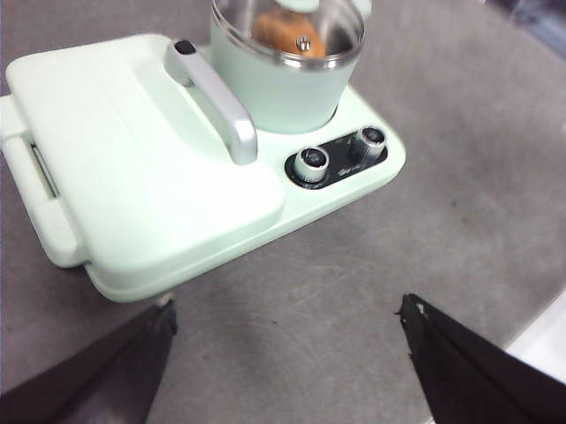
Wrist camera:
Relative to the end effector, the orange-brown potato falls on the left.
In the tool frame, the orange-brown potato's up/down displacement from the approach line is 10.2 cm up.
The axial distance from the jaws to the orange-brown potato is 33.6 cm.
